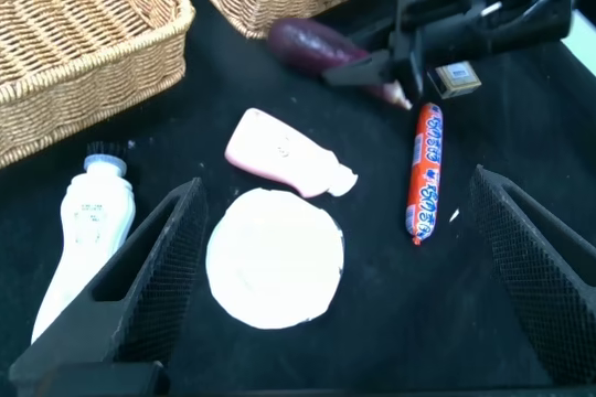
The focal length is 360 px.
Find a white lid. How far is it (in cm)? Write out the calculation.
Position in the image: (346, 178)
Opposite edges: (337, 196), (348, 169)
Size in pixels = sqrt((348 - 337)^2 + (196 - 169)^2) = 29 px
Real size ≈ 2.7 cm
Depth = focal length * real size / size in pixels = 360 * 2.7 / 29 = 33.5 cm
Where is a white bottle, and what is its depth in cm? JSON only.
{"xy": [98, 210], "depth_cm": 22.1}
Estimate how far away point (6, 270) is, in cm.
22.2
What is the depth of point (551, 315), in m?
0.082
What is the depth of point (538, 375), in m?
0.337
